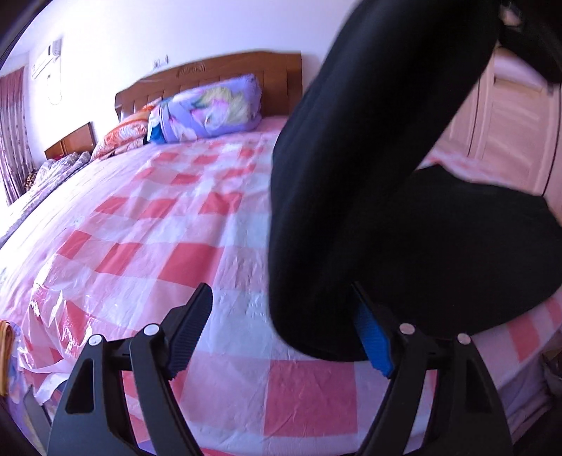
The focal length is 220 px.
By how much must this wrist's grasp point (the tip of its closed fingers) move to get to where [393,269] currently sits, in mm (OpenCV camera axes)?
(99, -1, 41)

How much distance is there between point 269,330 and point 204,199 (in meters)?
0.22

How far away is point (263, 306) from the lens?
160 mm

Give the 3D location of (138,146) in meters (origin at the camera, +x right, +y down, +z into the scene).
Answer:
(-0.950, -0.568, 1.133)

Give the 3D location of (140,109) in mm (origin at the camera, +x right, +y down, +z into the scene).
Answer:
(-1133, -980, 1269)

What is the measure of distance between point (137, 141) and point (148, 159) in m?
0.49

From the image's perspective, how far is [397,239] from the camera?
19.9 cm

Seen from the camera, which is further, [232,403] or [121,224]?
[121,224]

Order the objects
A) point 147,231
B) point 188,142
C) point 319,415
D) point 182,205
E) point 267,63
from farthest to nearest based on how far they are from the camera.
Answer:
point 267,63, point 188,142, point 182,205, point 147,231, point 319,415

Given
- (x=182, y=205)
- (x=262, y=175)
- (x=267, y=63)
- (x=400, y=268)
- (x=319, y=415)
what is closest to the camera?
(x=319, y=415)

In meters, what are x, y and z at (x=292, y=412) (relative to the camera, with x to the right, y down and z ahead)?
(0.007, 0.108, 0.095)

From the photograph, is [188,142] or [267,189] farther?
[188,142]

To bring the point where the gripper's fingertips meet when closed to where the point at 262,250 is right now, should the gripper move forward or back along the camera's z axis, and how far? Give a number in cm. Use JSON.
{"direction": "forward", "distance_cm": 8.1}

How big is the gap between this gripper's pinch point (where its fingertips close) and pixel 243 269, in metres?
0.07

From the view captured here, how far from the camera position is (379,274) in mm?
169

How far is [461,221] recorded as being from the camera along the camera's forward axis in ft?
0.70

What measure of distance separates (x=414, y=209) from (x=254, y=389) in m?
0.26

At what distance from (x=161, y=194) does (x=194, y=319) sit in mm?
305

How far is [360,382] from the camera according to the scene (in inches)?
4.19

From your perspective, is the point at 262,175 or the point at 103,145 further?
the point at 103,145

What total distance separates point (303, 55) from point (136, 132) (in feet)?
4.49

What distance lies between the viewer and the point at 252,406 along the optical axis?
0.326ft

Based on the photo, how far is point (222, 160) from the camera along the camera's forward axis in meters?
0.44

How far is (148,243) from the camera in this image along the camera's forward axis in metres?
0.22

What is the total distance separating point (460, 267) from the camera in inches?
6.37

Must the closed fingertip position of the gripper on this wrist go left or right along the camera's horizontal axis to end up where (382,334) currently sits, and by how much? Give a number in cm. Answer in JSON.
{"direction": "right", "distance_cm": 3.9}

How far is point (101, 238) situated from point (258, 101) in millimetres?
1243
